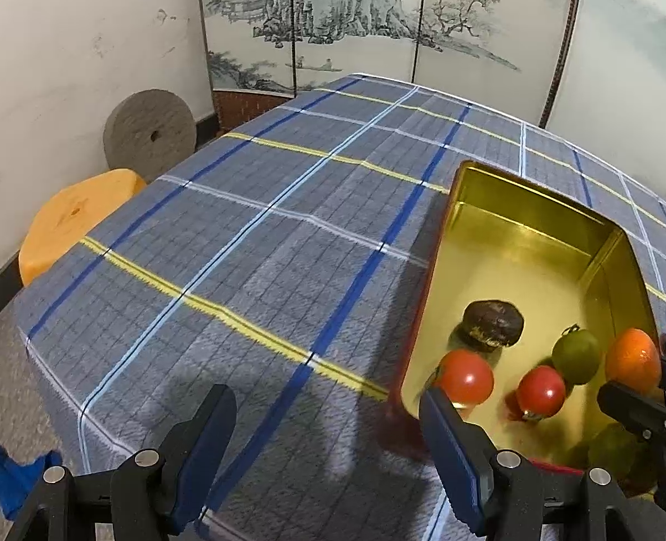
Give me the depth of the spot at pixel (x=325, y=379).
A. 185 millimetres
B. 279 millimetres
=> A
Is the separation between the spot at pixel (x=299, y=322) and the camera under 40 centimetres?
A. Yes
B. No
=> A
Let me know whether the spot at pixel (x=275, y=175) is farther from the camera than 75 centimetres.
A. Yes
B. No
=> B
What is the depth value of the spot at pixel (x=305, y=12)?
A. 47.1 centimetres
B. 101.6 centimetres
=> B
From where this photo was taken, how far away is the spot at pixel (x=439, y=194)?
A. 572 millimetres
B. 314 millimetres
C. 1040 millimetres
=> B
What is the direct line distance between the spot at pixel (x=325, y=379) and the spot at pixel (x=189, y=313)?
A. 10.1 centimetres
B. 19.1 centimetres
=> A
